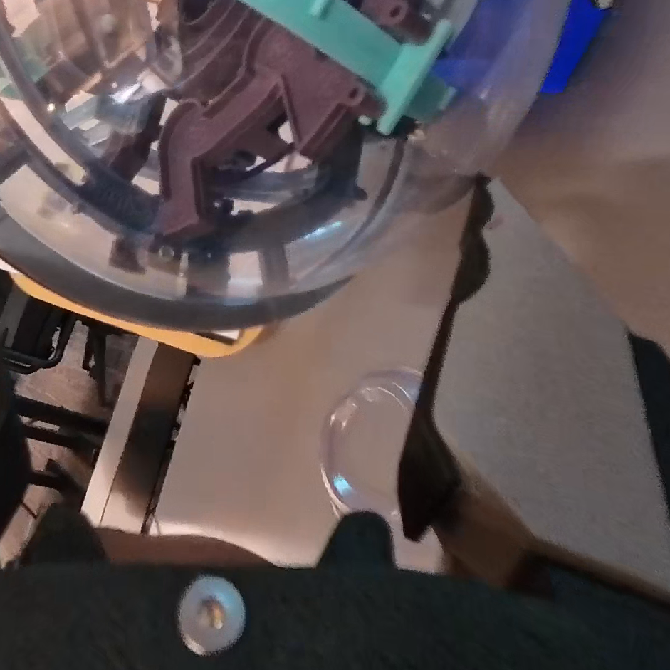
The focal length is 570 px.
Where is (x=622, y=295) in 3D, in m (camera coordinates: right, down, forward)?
(0.141, -0.026, 0.334)

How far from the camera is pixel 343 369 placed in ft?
1.511

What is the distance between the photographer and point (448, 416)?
0.080 metres

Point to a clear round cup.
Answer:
[371,441]

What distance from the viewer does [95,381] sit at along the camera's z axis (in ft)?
8.356

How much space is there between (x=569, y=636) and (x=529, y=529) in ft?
0.034

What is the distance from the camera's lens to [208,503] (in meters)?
0.534

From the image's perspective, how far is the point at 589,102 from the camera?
1.217ft

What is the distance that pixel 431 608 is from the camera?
2.33 inches

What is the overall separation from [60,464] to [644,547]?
305.9 centimetres

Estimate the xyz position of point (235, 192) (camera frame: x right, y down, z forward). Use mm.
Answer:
(-19, -27, 104)

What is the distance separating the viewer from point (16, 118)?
8.6 centimetres

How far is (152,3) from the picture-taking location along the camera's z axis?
0.084 meters
